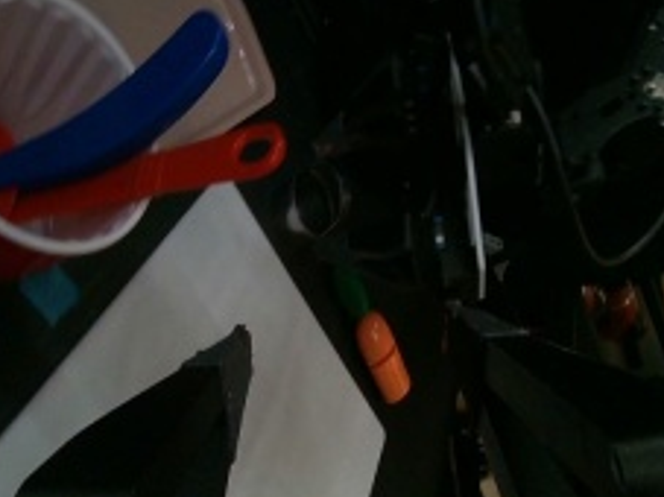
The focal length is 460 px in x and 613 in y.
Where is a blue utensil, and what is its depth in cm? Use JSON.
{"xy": [130, 112], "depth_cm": 22.7}
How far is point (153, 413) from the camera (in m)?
0.094
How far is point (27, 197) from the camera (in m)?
0.241
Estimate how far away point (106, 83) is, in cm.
24.9
